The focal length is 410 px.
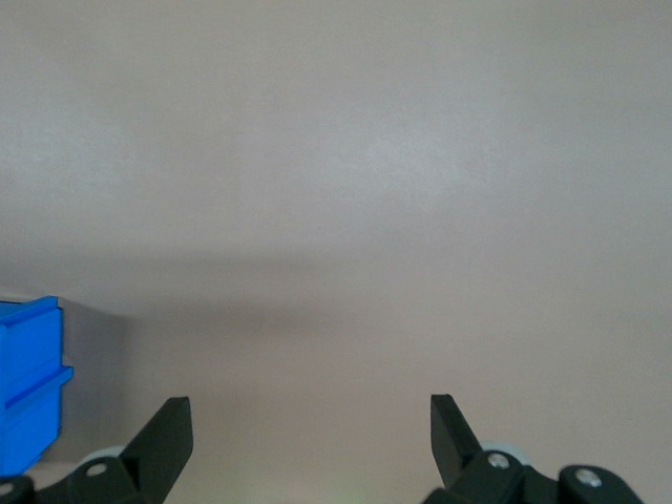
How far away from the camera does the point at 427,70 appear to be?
601 millimetres

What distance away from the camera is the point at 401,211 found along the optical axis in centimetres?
63.0

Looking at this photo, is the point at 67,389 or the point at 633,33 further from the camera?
the point at 67,389

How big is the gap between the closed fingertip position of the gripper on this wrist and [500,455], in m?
0.079

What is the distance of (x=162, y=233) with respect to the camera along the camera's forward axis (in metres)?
0.634

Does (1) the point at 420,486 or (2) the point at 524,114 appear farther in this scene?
(1) the point at 420,486

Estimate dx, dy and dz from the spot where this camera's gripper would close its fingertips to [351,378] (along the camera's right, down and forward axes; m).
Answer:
(0.031, 0.146, 0.504)

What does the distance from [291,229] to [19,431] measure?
1.544 feet

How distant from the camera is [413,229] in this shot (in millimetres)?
634

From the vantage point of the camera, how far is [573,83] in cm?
60.4

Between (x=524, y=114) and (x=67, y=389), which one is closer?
(x=524, y=114)

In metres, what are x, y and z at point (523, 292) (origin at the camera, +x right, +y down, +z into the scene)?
(0.296, 0.062, 0.649)

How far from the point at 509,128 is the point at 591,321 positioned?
13.38 inches

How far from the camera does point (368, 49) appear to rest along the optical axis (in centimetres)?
59.6

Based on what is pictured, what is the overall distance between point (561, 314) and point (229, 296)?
536 millimetres

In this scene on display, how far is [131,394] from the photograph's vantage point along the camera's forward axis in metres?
0.671

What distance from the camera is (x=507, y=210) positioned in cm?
63.0

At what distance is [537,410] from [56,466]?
0.821m

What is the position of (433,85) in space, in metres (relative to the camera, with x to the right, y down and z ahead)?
(0.141, -0.251, 0.604)

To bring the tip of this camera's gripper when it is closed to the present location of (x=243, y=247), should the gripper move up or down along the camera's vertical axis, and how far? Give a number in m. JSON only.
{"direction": "up", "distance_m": 0.070}

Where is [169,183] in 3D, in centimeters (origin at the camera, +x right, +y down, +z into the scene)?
(-26.0, -10.8, 62.3)

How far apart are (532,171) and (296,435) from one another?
0.572 m

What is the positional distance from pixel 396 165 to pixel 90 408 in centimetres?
64.2

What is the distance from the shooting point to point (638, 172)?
622 mm

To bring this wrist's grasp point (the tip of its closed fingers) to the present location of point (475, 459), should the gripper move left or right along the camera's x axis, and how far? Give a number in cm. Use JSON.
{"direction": "right", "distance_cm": 4.7}
